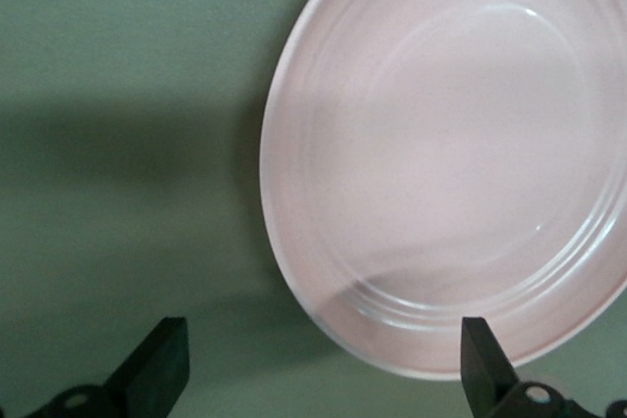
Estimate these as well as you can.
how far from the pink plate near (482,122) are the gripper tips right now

0.104 meters

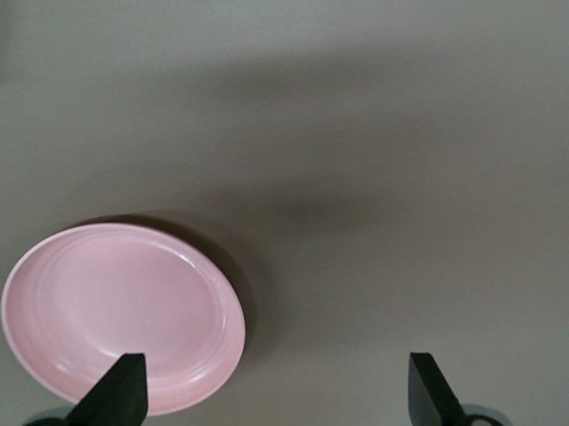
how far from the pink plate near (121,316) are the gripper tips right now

0.282 meters

